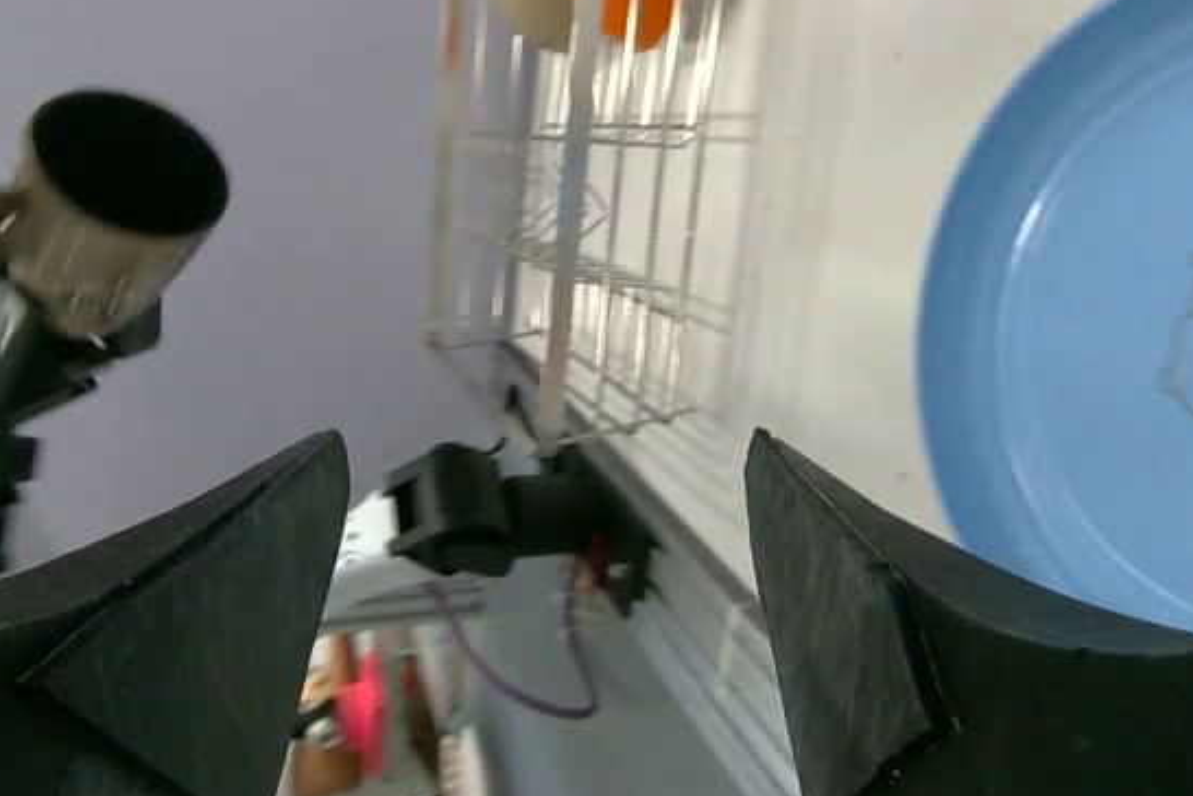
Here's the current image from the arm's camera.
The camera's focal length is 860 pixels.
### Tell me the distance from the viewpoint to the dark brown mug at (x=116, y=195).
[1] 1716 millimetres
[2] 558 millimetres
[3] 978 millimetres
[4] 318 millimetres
[4] 318 millimetres

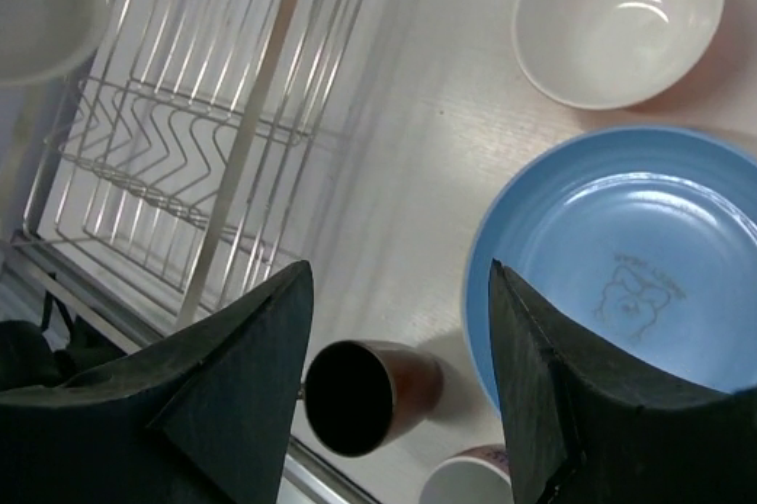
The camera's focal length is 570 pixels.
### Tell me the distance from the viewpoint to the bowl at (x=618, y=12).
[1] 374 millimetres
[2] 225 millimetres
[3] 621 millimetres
[1] 374 millimetres

